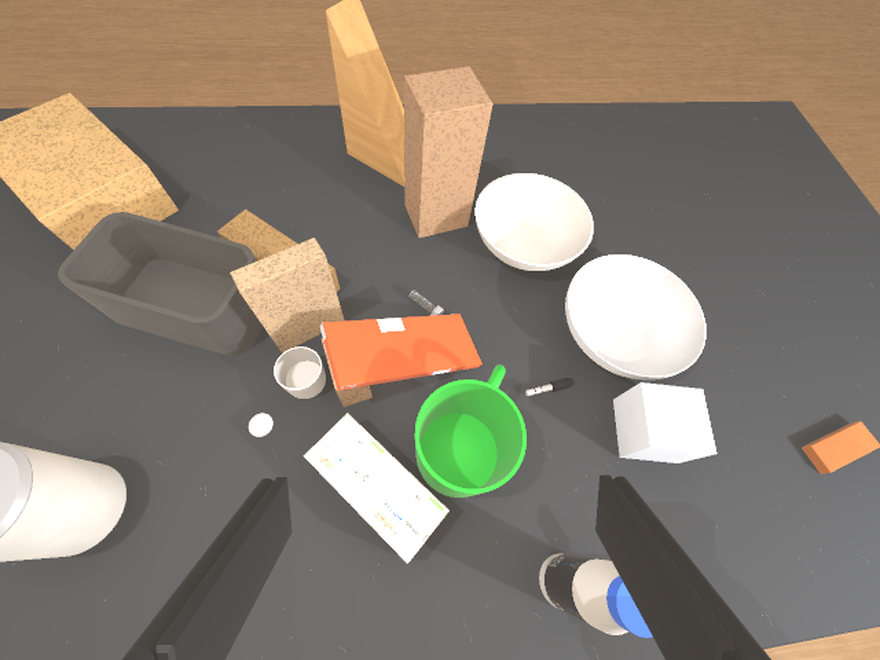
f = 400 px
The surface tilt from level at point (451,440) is 0 deg.
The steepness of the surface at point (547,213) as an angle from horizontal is 43 deg.
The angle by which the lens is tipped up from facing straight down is 27 deg.
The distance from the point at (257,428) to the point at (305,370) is 7.1 cm.
